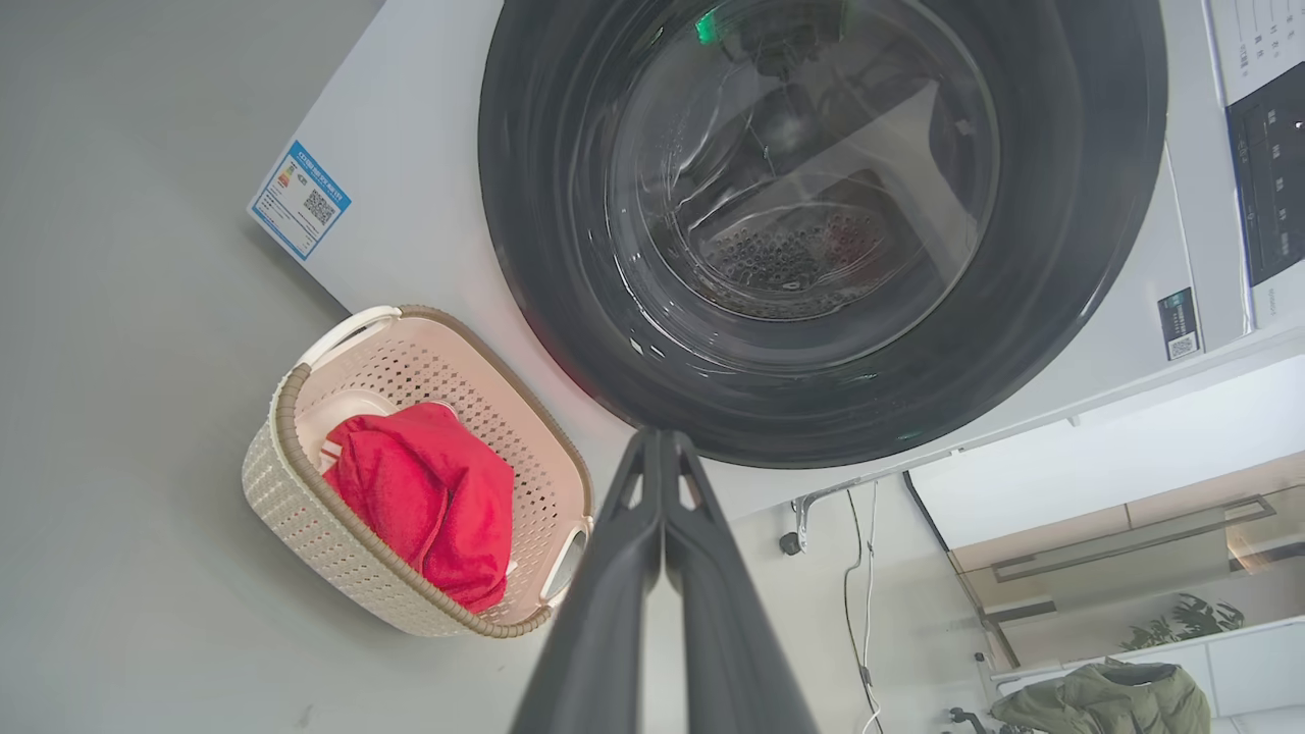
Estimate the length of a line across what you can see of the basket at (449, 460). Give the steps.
Actual size ≈ 21.8 cm
Edge pixels: (333, 584), (522, 384)
Size in the image = √((522 - 333)² + (584 - 384)²) = 275 px
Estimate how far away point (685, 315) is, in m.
0.44
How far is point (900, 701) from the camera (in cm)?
139.2
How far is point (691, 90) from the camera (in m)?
0.36
